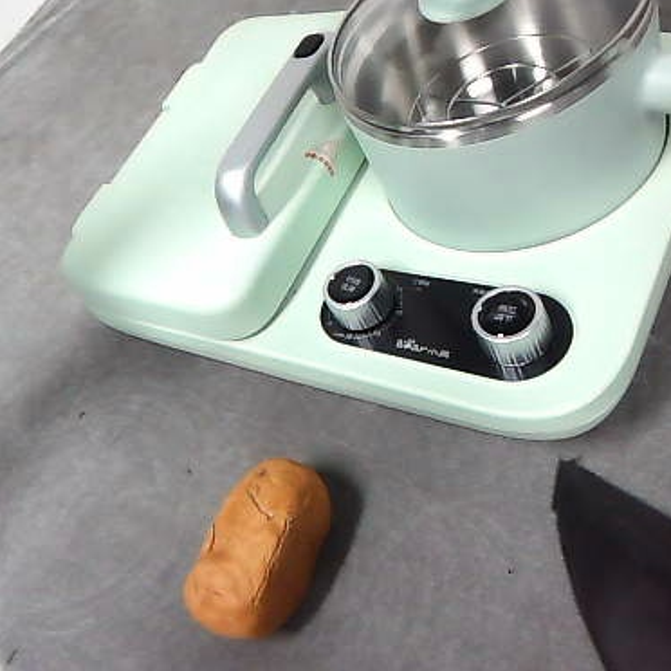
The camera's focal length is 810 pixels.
If the camera were level and pointing due south, would the lid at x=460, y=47 be toward the east or west?
Answer:
West.
If you stuck a marker halfway between the lid and the potato, which side of the marker would the potato be on, right or left?
Answer:
Left.
Cropping in from just one edge, from which edge, bottom or top, would the lid survive longer than the potato?
Answer:
Bottom.
Moving your eyes downward from the top of the picture, which do you hit first: the potato or the lid?
Answer:
The lid.
